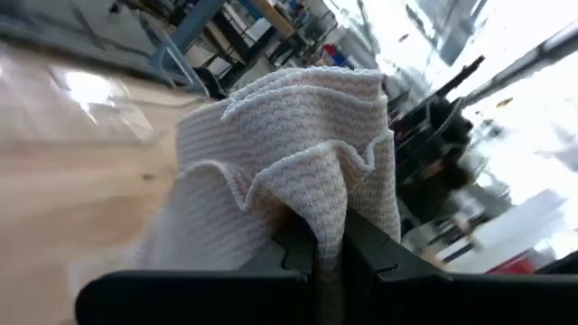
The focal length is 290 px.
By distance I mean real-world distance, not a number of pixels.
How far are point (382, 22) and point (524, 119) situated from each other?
233.8 cm

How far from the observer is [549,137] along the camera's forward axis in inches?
139.89

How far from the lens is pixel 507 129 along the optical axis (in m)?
3.802

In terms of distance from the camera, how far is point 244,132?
0.091 metres

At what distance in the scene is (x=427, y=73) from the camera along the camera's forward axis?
4237 millimetres

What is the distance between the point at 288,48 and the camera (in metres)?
4.580

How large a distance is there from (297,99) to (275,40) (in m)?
1.823

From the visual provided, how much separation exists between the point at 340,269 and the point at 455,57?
16.199 ft

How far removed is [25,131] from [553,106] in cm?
470.1

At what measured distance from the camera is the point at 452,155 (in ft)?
1.350

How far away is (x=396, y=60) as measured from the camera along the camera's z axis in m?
4.357

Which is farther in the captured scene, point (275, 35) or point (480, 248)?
point (480, 248)

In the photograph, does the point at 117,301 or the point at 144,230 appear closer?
the point at 117,301

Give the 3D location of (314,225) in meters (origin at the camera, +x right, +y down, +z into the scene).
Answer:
(0.006, 0.016, 0.080)

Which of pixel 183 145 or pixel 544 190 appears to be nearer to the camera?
pixel 183 145

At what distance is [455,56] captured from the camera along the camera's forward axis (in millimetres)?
4141

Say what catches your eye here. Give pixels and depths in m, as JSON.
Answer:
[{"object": "bandage", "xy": [298, 135], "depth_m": 0.085}]

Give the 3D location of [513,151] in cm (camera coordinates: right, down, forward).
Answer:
(291.1, -17.9, 378.8)
